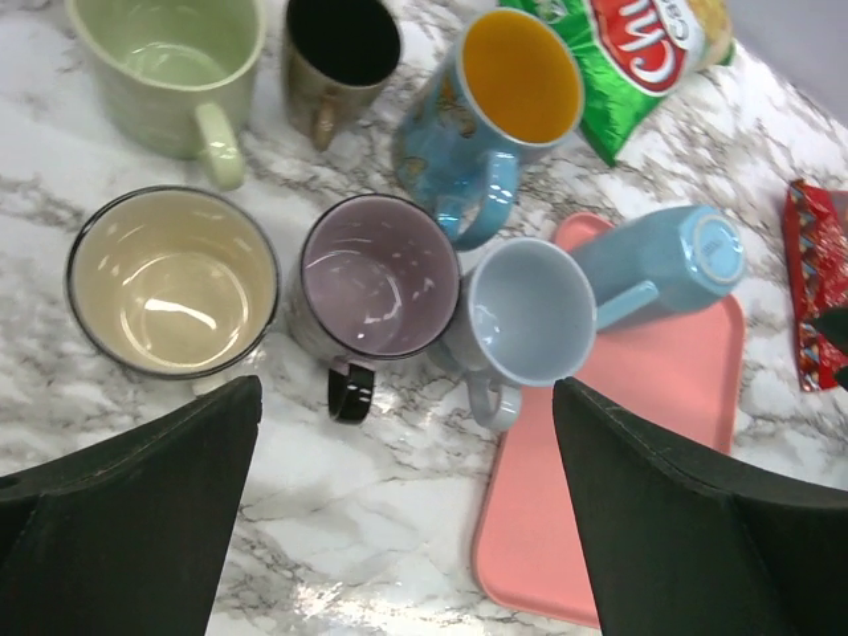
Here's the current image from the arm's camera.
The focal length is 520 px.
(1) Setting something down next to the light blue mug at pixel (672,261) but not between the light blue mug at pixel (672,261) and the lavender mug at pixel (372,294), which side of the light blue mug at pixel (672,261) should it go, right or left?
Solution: Right.
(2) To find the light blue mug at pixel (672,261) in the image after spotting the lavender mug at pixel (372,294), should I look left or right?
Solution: Right.
